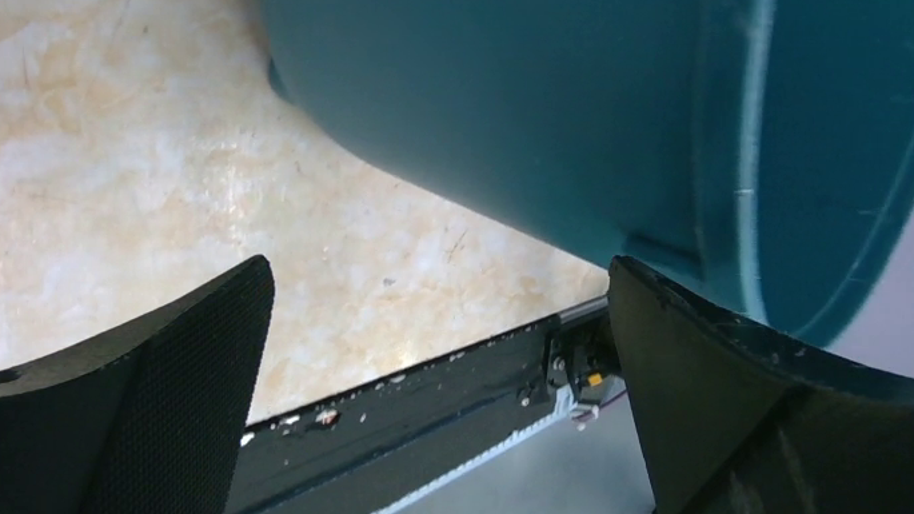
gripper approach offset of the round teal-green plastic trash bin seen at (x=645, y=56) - 2.8 centimeters.
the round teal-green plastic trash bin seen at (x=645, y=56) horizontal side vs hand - Right.
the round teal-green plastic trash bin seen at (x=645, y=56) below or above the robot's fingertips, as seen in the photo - Above.
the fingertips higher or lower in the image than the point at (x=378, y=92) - Lower.
